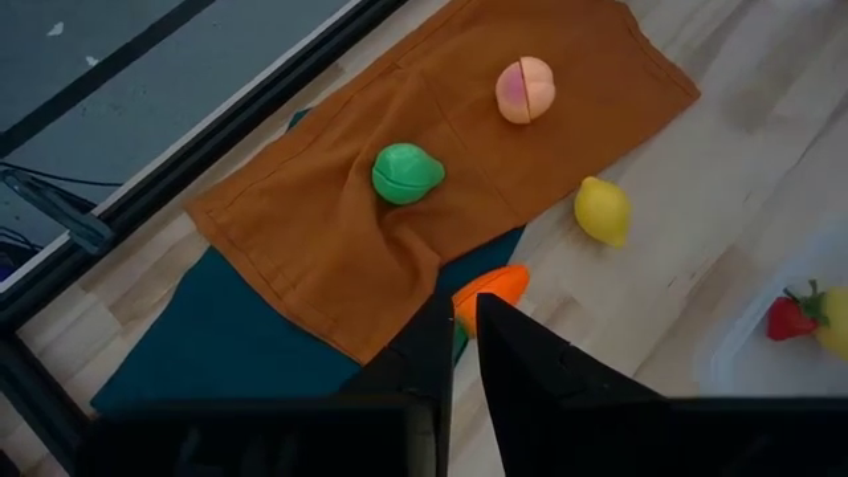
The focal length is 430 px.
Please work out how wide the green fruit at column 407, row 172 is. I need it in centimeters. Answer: roughly 4.9 cm
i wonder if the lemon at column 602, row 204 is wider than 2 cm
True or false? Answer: true
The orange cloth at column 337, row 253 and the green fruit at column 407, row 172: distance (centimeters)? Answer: roughly 8.5 cm
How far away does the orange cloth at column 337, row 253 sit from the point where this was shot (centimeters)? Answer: roughly 34.1 cm
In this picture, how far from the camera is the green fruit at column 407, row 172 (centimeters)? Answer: roughly 34.2 cm
